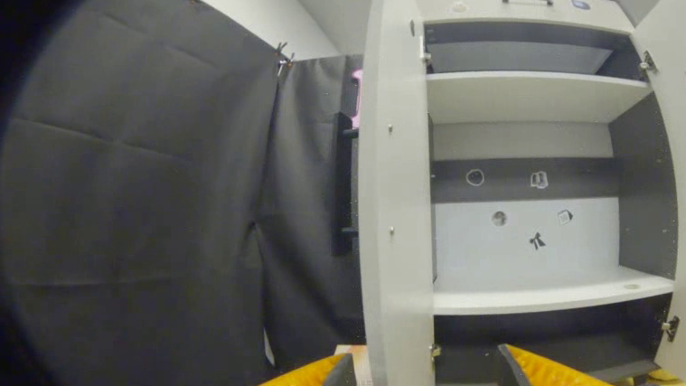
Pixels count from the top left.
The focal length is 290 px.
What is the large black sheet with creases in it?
It is a dark fabric curtain or cloth hung up like a screen.

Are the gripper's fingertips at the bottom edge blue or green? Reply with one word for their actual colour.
Yellow

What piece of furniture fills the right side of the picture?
An open cabinet with shelves

Does the surface at <597, 333> lie beyond 30 cm of the camera? (yes/no)
yes

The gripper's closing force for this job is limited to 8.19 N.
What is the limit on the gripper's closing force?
8.19 N

The surface at <643, 197> is how far from the camera (centimeters)?
36.6 cm or so.

Please tell me the depth of the white cabinet seen at <530, 96> as seen from the camera. Give it in centimeters.
Roughly 47.6 cm from the viewpoint.

